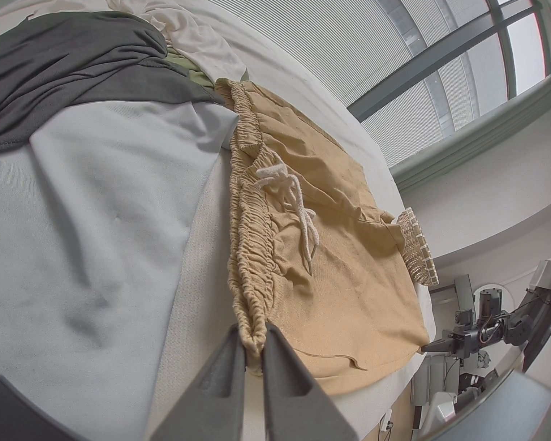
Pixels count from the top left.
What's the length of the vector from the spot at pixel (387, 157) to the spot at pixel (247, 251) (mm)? approx. 1884 mm
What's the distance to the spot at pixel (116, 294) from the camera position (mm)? approx. 73 mm
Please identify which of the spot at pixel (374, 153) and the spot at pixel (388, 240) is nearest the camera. the spot at pixel (388, 240)
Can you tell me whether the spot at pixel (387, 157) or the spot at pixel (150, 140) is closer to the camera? the spot at pixel (150, 140)
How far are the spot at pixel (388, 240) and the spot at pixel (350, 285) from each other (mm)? approx. 139 mm
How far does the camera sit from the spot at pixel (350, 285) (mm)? approx. 244 mm
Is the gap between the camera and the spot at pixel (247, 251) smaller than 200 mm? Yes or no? yes
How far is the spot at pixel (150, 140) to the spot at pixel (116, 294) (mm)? approx. 106 mm
